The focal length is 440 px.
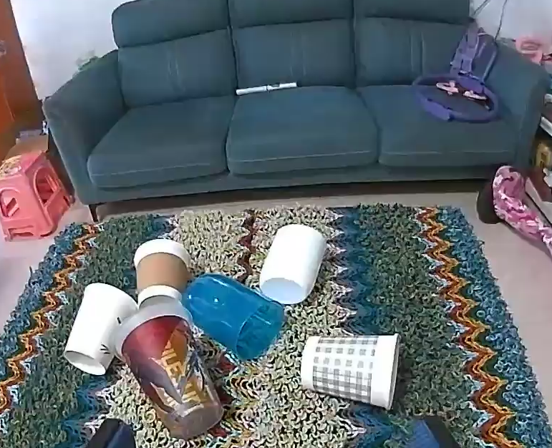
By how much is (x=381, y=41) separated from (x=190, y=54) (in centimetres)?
88.0

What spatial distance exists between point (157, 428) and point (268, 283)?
0.20m

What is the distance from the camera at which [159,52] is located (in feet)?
6.52

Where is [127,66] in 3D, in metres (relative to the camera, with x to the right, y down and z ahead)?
(-0.719, -0.801, 2.012)

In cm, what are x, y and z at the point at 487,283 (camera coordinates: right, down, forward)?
(26.9, 6.7, 51.3)

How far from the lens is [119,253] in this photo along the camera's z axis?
2.050ft

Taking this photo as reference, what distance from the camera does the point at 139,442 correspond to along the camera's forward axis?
371 millimetres

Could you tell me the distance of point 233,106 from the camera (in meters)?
1.92

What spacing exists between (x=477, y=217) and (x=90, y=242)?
145.5 cm

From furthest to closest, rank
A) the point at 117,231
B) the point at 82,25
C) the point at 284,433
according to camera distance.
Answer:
the point at 82,25 > the point at 117,231 > the point at 284,433

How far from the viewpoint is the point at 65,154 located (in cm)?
167.4

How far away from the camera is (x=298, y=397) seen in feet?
1.32

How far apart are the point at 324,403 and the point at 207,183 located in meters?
1.38

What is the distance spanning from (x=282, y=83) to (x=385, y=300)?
1705mm

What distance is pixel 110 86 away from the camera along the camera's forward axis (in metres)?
1.95

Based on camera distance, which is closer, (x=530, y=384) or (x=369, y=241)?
(x=530, y=384)

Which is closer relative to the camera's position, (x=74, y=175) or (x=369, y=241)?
(x=369, y=241)

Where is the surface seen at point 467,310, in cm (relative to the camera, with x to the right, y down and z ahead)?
(22.7, 9.5, 48.1)

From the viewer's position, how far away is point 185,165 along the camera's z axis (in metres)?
1.65

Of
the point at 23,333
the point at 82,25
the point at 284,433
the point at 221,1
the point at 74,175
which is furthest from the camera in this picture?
the point at 82,25

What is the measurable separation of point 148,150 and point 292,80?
770mm

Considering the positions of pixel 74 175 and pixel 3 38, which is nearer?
pixel 74 175

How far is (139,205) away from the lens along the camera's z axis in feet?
5.96
